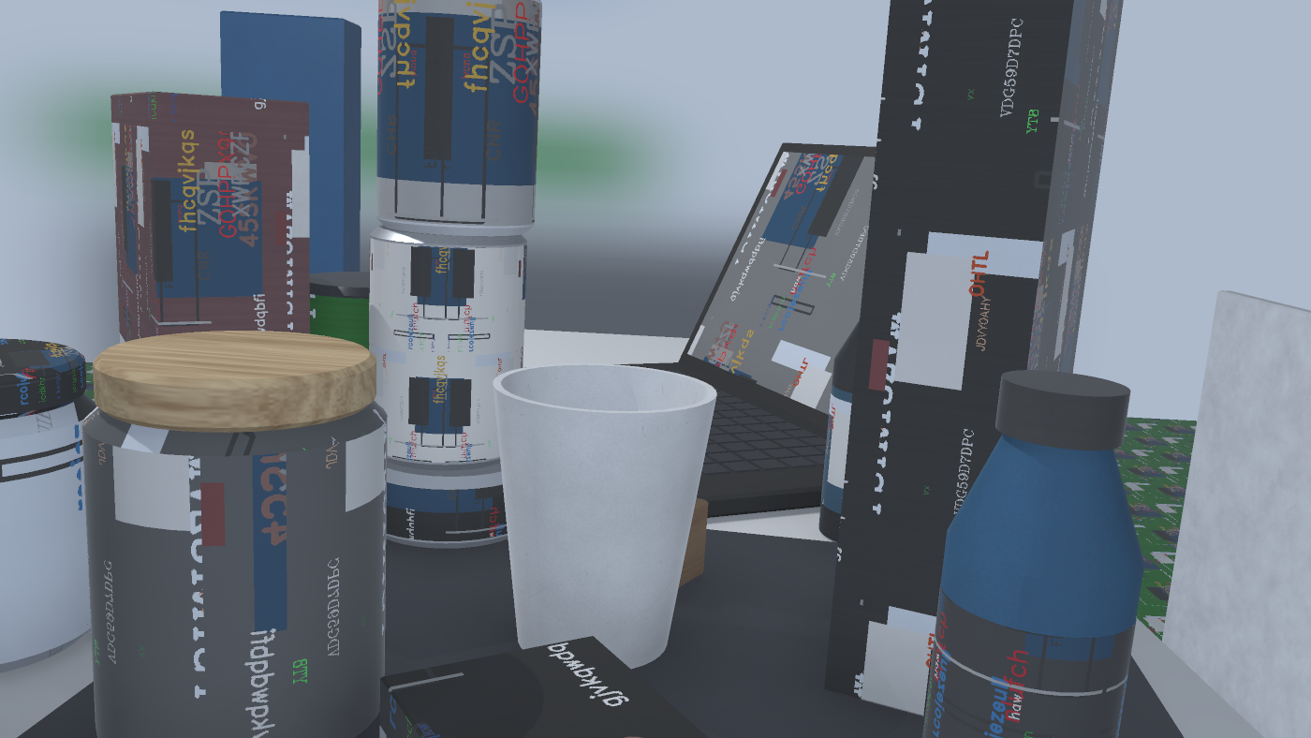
The can at (444, 341) lies at roughly 19.8 inches from the camera.
Measured point to point, the jar at (236, 536) and the can at (444, 341) are 8.2 inches apart.
In this image, the jar at (236, 536) is behind the bottle at (1040, 572) by roughly 1.8 inches.
The surface at (20, 520) appears at a camera distance of 14.6 inches.
Looking at the surface at (1191, 421) and the surface at (551, 653), the camera sits closer to the surface at (551, 653).
